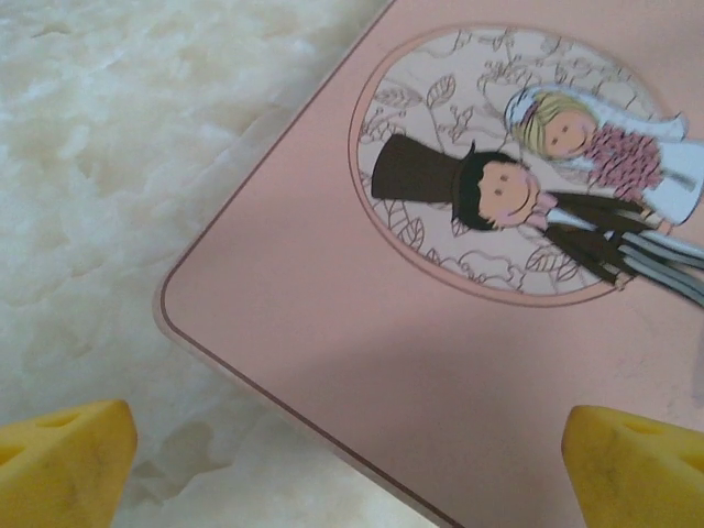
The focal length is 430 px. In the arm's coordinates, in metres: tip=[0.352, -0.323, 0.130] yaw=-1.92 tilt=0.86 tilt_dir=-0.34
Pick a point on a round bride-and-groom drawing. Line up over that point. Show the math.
Round bride-and-groom drawing: at (531, 187)
Where the gripper would land: (349, 431)
Gap right in the image ~ 0.061 m
Gap up in the image ~ 0.077 m
Image right, in the arm's axes = (cos(yaw), sin(yaw)) = (cos(-1.92), sin(-1.92)) = (-0.342, -0.940)
Image up, in the arm's axes = (-sin(yaw), cos(yaw)) = (0.940, -0.342)
Move = gap right * image right + gap up * image up = 0.061 * (-0.342, -0.940) + 0.077 * (0.940, -0.342) = (0.052, -0.084) m
Target = tip + move = (0.352, -0.323) + (0.052, -0.084) = (0.404, -0.407) m
Length of the move = sqrt(0.052**2 + (-0.084)**2) = 0.099 m
Lined up to begin with (within 0.02 m)? 0.099 >= 0.02, so no
